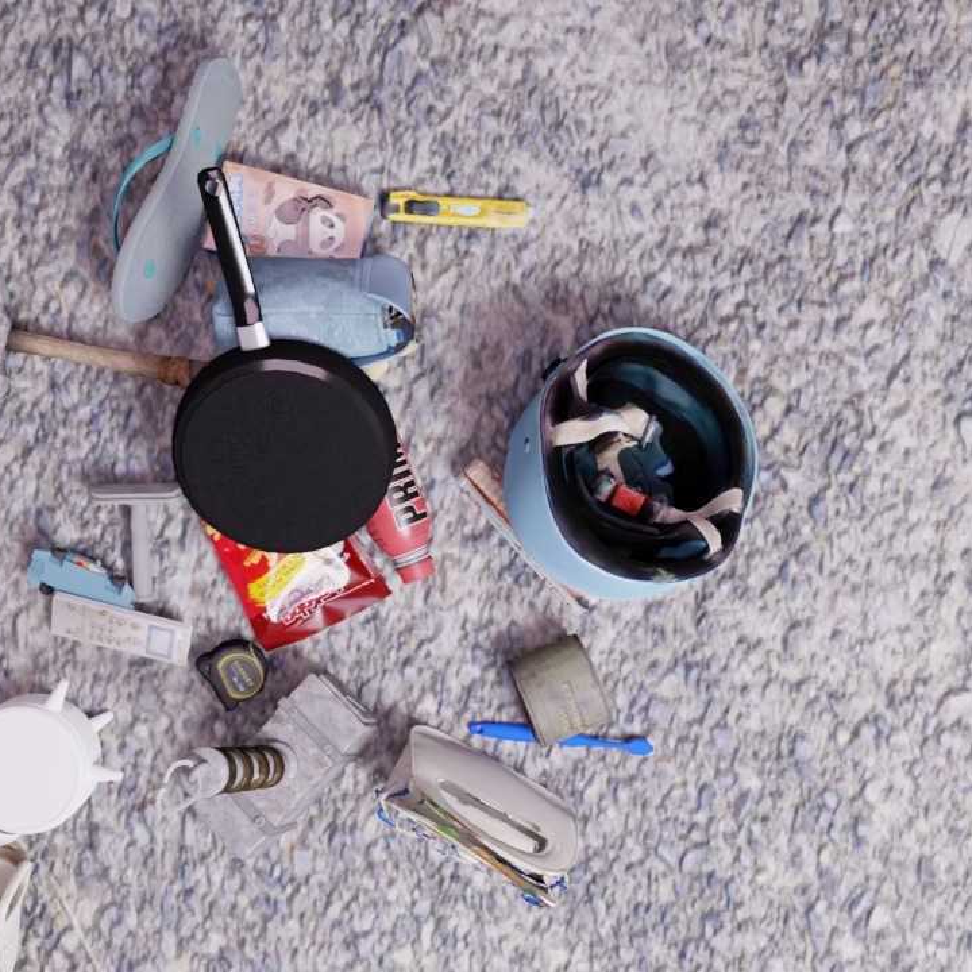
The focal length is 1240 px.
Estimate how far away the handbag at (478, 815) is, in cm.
112.9
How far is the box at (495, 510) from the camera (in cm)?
119.9
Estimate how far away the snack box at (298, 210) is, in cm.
119.5
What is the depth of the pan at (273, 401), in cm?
107.6
